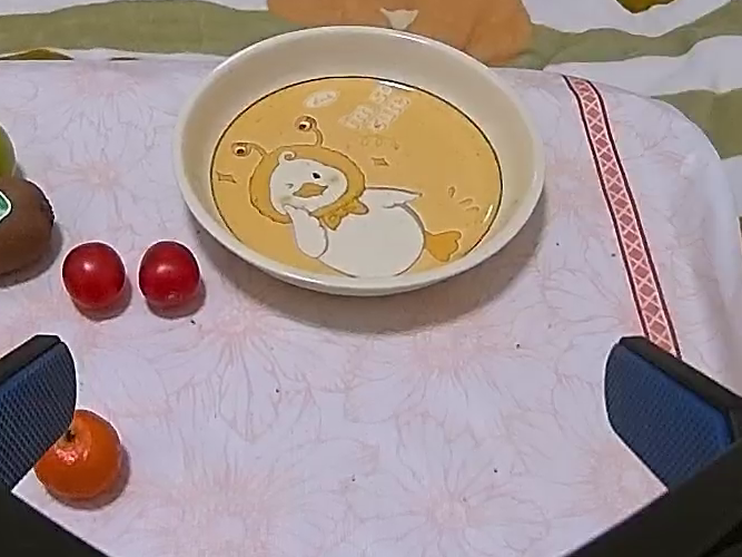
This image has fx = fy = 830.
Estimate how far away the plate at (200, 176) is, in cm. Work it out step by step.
Physical span ≈ 19.4 cm
Edges: (178, 162), (542, 162)
Span in pixels = 542 - 178 = 364 px
Depth = focal length * physical span / span in pixels = 830 * 19.4 / 364 = 44.2 cm
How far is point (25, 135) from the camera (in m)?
0.484
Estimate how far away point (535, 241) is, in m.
0.438
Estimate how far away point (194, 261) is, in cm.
39.7
